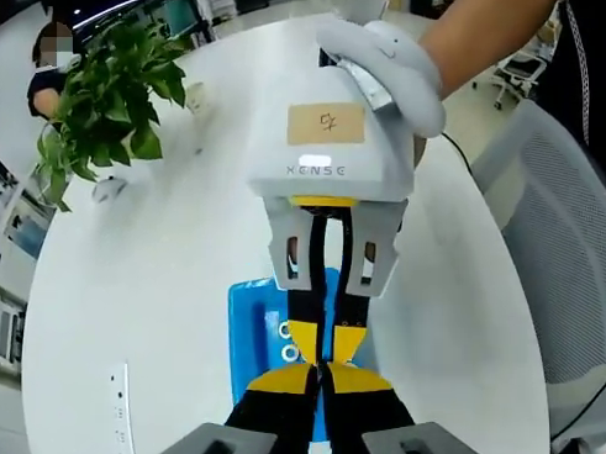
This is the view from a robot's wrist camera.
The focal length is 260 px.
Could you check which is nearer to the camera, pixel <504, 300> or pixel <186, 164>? pixel <504, 300>
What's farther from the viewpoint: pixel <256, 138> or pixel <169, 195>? pixel <169, 195>
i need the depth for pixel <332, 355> 0.166 metres
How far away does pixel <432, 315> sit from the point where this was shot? 0.255 metres
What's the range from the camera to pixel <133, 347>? 0.305 metres
